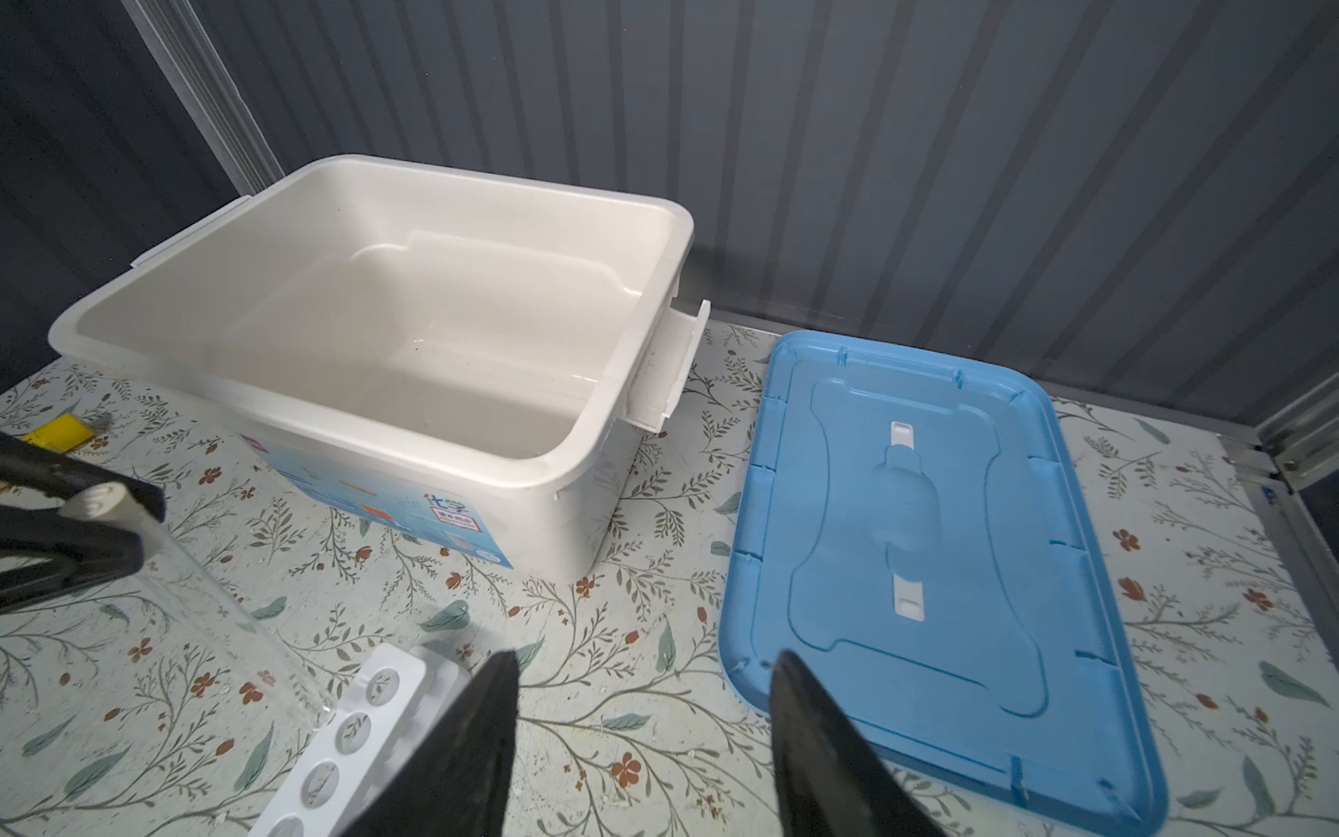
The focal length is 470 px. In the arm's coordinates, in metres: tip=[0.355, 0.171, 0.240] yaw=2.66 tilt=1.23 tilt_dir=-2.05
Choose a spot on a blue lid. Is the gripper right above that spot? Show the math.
Blue lid: at (918, 568)
Going straight down, the gripper lands at: (644, 808)
Offset right in the image ≈ 0.197 m
Offset up in the image ≈ 0.123 m
Image right, in the arm's axes = (cos(yaw), sin(yaw)) = (cos(2.66), sin(2.66)) = (-0.886, 0.463)
Image up, in the arm's axes = (-sin(yaw), cos(yaw)) = (-0.463, -0.886)
Move = offset right × image right + offset up × image up = 0.197 × (-0.886, 0.463) + 0.123 × (-0.463, -0.886) = (-0.231, -0.018) m
Goal = tip + move = (0.355, 0.171) + (-0.231, -0.018) = (0.124, 0.153) m
Length of the move = √((-0.231)² + (-0.018)²) = 0.232 m
Lined up (within 0.02 m)? 0.232 ≥ 0.02, so no
